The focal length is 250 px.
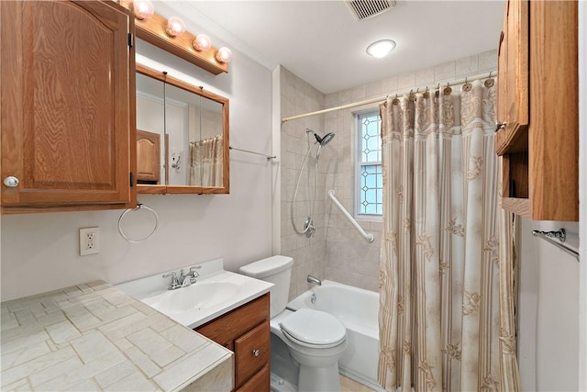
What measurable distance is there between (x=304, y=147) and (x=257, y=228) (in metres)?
0.97

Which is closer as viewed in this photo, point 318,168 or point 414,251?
point 414,251

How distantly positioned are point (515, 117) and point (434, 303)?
1.27m

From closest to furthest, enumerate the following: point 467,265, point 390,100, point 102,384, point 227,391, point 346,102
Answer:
point 102,384 < point 227,391 < point 467,265 < point 390,100 < point 346,102

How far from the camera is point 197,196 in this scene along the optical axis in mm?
1615

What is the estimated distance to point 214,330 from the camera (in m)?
1.14

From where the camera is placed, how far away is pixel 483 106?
1.44 meters

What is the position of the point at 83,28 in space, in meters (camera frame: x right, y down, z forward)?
(-0.71, -0.57, 0.86)

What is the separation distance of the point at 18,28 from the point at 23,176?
1.39 feet

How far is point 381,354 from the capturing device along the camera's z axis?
5.66 feet

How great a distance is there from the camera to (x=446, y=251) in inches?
61.6

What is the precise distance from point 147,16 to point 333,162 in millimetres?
2014

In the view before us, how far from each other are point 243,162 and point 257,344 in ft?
3.97

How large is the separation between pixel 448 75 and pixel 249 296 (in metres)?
2.38

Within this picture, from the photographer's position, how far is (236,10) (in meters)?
1.54

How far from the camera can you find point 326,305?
256 cm

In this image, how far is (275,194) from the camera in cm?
219

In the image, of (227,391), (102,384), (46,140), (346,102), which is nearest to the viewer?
(102,384)

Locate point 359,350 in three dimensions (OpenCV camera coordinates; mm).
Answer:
(490, 1136, 1854)

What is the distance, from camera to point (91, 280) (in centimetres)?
118

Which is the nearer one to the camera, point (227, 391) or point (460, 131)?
point (227, 391)

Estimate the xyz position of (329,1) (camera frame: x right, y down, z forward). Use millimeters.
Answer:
(213, -1142, 1477)

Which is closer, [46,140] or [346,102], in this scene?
[46,140]
